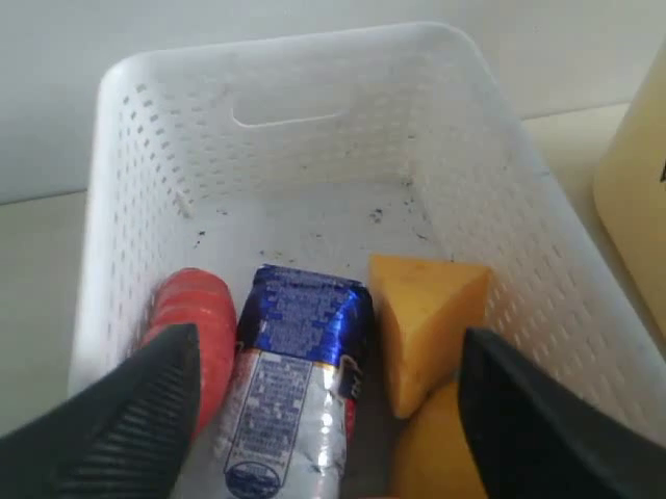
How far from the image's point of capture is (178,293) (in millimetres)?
177

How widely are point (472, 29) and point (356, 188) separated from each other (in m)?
0.096

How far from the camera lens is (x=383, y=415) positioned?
205mm

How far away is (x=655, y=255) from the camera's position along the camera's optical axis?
219 millimetres

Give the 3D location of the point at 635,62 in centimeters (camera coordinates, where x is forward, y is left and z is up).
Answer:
(29.2, -17.1, 9.2)

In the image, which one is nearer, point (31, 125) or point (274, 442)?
point (274, 442)

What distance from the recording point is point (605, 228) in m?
0.260

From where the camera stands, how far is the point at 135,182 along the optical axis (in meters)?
0.197

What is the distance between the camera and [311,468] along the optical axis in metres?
0.151

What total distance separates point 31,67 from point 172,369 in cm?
16.9

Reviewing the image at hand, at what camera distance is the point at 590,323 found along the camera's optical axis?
149 mm

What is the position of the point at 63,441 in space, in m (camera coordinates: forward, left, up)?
(0.070, 0.036, -0.029)

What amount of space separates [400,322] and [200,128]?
0.123 m

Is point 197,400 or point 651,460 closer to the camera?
point 651,460

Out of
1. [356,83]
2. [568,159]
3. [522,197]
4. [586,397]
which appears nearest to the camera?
[586,397]

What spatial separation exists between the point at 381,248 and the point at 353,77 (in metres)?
0.082

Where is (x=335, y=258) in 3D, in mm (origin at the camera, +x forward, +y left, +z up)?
(248, -2, -16)

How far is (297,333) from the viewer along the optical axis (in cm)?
17.6

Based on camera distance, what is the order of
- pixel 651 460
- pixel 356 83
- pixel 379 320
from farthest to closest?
pixel 356 83 > pixel 379 320 > pixel 651 460

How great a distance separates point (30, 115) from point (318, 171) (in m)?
0.132

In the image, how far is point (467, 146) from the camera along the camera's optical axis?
0.687 feet

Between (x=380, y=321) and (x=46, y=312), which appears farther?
(x=46, y=312)

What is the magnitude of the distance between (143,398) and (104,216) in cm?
8.9
